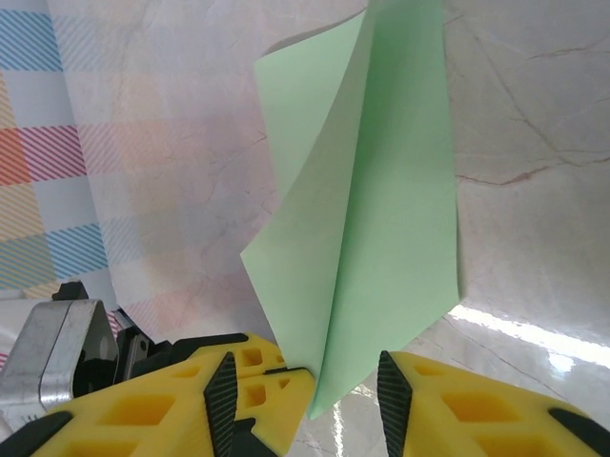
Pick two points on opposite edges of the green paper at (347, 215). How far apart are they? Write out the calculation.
True span: about 15.6 cm
Endpoints: (335, 28), (359, 381)
Span in the image = sqrt((359 - 335)^2 + (381 - 28)^2) = 354 px
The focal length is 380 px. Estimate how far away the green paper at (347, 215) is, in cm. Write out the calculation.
Depth = focal length * true span / span in the image = 380 * 15.6 / 354 = 16.7 cm
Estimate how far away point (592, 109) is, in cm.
8.9
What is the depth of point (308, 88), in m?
0.16
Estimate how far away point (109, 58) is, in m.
0.38
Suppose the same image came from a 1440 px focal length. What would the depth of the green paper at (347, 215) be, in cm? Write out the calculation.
Depth = focal length * true span / span in the image = 1440 * 15.6 / 354 = 63.5 cm
